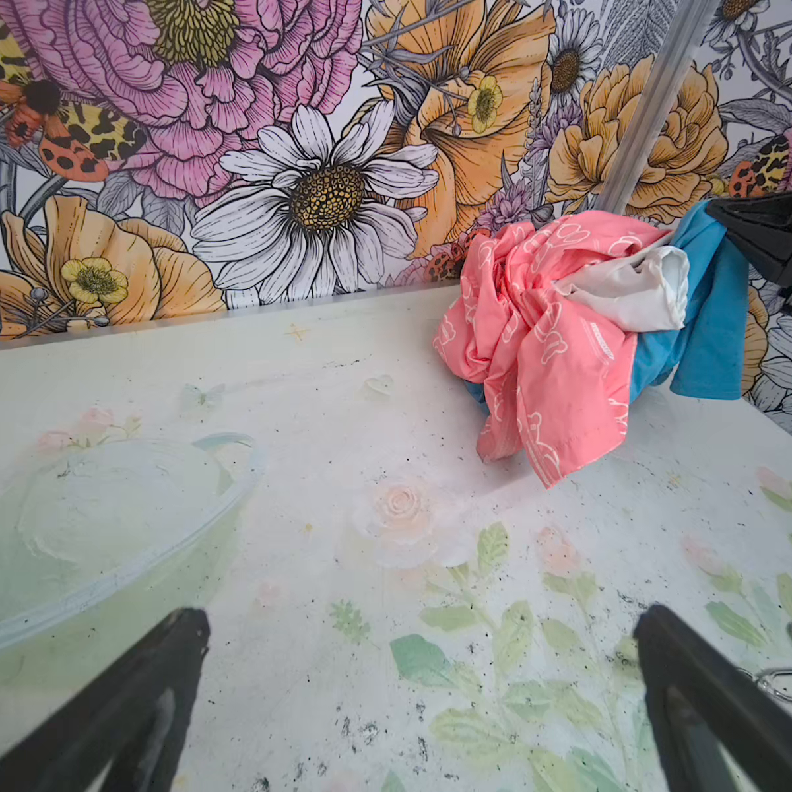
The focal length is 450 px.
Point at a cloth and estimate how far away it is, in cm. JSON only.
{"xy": [545, 353], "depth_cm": 39.1}
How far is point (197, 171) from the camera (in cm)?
49.6
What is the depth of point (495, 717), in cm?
31.4
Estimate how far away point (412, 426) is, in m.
0.498
